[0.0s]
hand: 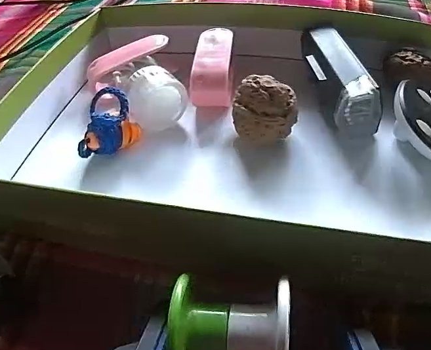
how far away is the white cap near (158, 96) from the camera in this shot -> 17.8 cm
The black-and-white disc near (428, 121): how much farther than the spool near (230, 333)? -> 5.5 cm
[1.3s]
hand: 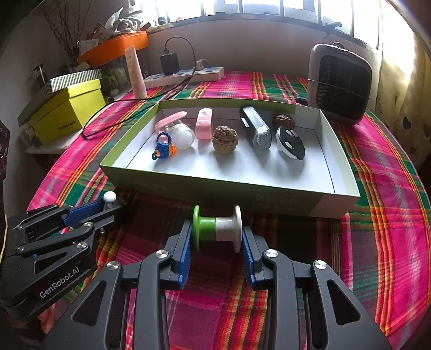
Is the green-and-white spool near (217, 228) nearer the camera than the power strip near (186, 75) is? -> yes
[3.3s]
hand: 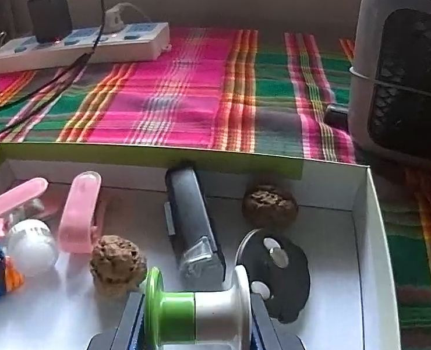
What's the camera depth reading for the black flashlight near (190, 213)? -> 17.2 cm
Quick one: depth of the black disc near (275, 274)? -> 15.6 cm
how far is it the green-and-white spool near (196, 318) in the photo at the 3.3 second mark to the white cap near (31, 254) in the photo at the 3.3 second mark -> 11.4 cm
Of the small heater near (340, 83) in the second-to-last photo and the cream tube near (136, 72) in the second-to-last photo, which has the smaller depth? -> the small heater
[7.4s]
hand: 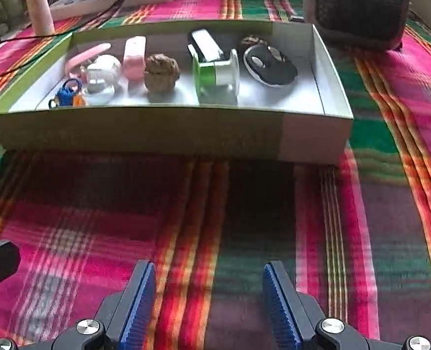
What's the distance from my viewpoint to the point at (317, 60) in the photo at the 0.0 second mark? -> 18.7 cm
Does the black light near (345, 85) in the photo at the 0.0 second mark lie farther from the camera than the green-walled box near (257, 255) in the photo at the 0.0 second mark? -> yes
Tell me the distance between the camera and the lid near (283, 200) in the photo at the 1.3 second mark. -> 11.3 cm
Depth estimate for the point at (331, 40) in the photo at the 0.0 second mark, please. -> 18.7 cm
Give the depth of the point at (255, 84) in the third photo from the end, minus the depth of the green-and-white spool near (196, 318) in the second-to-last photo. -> 25.1 cm
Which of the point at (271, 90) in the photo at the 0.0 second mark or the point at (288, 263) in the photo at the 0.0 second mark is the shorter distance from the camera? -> the point at (288, 263) in the photo at the 0.0 second mark
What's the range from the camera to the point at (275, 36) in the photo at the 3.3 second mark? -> 45.5 cm
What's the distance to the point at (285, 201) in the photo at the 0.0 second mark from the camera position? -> 15.5 cm
